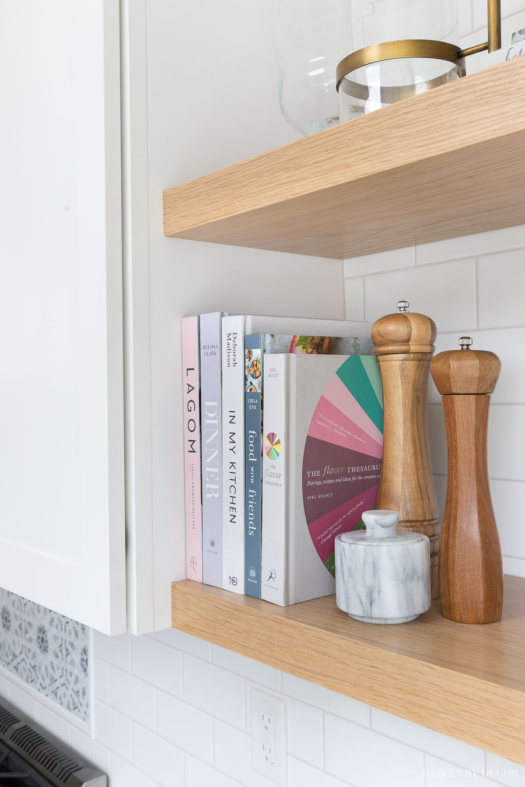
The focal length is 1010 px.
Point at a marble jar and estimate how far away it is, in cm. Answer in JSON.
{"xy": [382, 571], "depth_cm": 86.0}
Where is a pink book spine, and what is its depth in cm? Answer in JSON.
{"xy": [191, 447], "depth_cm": 103.9}
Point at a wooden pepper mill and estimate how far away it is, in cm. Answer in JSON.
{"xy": [407, 426], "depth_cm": 95.1}
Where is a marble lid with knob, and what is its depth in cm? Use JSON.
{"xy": [381, 531], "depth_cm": 87.6}
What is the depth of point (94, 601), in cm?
102.7
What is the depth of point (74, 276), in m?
1.056
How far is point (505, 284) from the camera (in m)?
1.022
